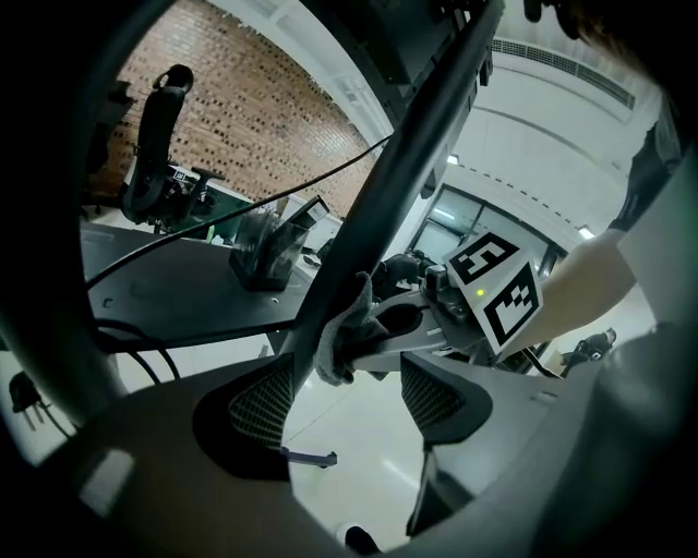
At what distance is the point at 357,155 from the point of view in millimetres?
2795

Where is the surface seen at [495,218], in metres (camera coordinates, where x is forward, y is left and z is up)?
(2.620, -3.025, 1.161)

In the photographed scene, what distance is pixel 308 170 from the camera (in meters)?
2.359

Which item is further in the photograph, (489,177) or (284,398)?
(489,177)

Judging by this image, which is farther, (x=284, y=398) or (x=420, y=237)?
(x=420, y=237)

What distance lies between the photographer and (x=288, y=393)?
0.080 metres

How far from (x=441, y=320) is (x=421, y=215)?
3.618 metres

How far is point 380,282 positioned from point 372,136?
2.764 m

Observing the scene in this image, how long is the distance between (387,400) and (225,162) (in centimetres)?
280.4

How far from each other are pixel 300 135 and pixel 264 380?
2867mm

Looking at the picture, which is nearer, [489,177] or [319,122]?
[319,122]

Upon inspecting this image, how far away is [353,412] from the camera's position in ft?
2.253

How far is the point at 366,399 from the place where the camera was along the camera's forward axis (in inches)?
31.47

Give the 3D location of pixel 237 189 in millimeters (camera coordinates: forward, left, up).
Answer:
(1778, 1448, 1126)

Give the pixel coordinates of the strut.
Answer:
[402, 186]

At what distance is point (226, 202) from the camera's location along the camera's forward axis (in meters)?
1.359

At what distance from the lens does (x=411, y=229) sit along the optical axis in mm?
3244

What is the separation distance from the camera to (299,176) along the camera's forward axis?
231.0 cm
